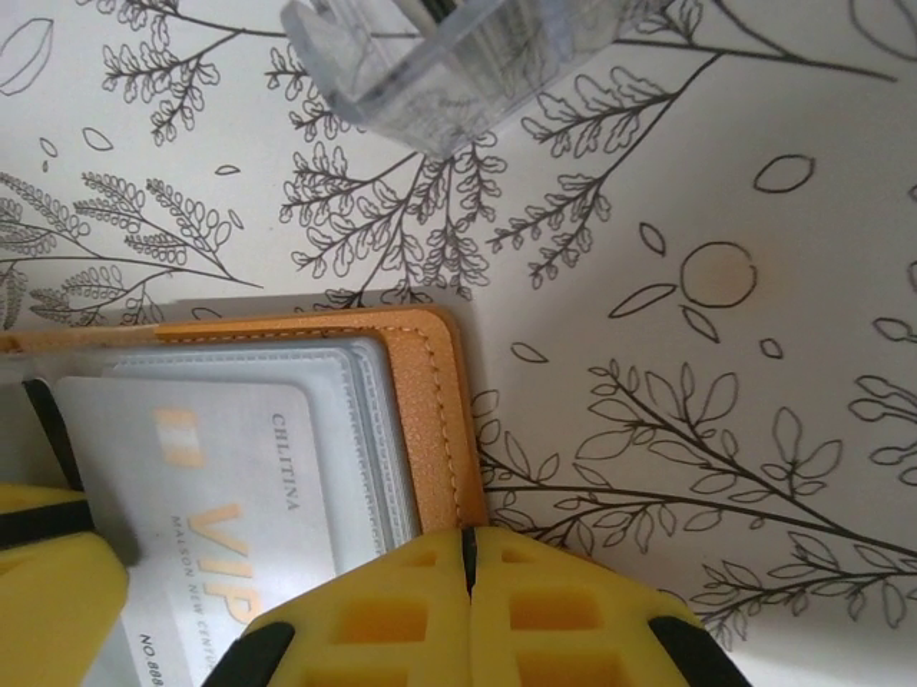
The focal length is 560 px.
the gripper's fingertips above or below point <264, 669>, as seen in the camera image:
above
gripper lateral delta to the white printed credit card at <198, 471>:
left: 4.9 cm
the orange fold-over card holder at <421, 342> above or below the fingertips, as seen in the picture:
above
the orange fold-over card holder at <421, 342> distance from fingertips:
3.7 cm
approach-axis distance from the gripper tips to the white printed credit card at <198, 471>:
1.2 cm
